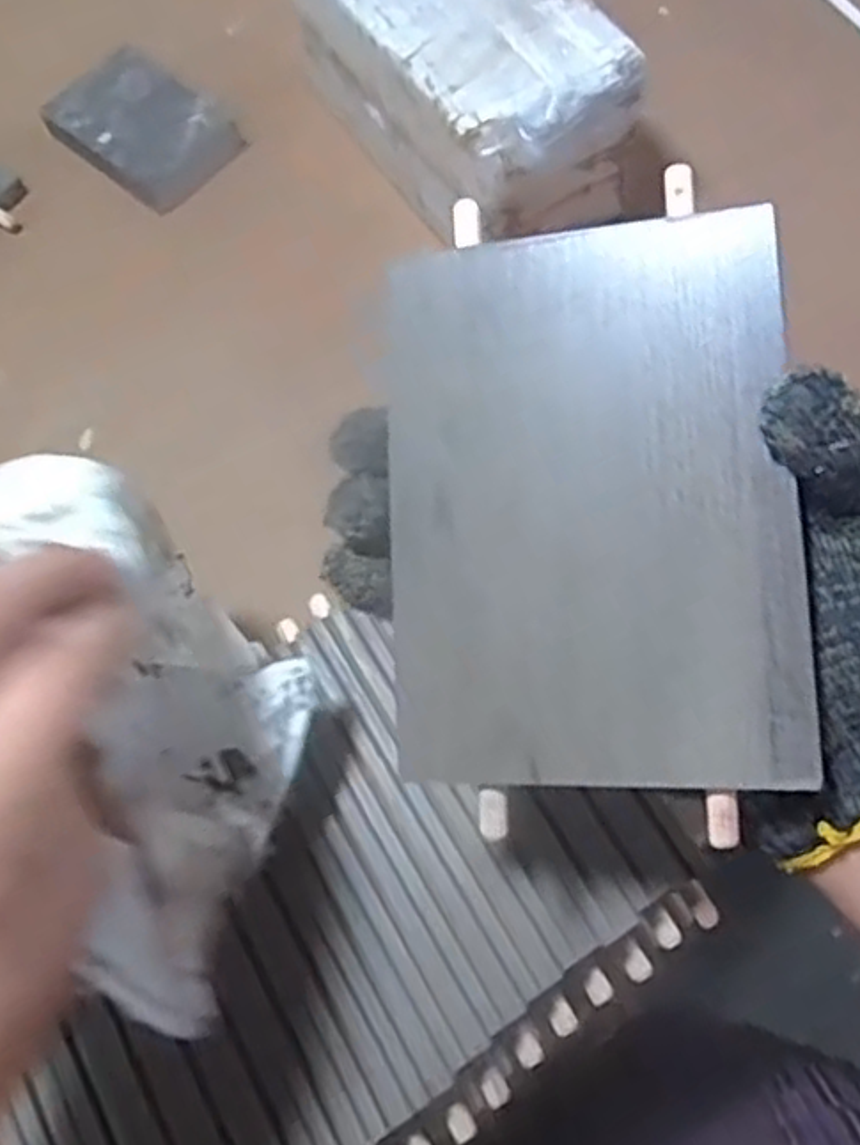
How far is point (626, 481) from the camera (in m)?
0.290
